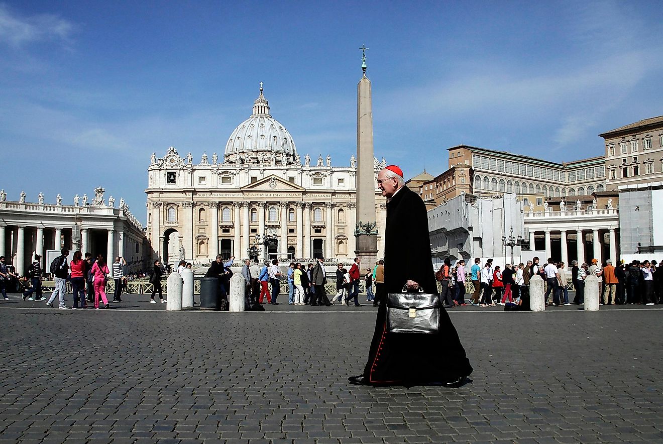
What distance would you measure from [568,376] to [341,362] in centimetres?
244

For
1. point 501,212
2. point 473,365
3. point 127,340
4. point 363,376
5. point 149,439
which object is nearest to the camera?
point 149,439

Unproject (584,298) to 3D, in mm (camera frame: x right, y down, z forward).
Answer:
(6623, 1989, 15477)

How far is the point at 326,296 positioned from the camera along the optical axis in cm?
1873

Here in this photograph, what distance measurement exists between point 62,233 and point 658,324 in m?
61.9

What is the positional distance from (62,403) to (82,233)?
6176cm

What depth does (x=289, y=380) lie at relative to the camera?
5.83m

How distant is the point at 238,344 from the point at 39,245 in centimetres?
5603

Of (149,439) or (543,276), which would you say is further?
(543,276)

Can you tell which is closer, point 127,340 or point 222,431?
point 222,431

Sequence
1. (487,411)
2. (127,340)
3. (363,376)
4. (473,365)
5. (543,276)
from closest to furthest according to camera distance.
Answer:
(487,411) → (363,376) → (473,365) → (127,340) → (543,276)

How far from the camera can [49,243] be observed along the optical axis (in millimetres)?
62406

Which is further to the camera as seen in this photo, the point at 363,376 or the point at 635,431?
the point at 363,376

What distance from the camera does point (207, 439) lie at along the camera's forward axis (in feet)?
12.8

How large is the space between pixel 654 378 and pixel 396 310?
2.86 meters

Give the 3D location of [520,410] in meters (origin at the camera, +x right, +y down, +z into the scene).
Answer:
(1.48, 1.48, 4.66)

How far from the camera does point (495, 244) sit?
37594 mm

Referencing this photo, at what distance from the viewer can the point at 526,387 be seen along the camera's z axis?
546cm

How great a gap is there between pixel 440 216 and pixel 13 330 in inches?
1576

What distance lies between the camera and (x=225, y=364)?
6.76 metres

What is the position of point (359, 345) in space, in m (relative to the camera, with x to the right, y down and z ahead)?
(0.39, 1.74, 8.34)

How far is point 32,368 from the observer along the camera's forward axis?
6.39 meters

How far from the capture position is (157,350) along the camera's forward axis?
7.79 m
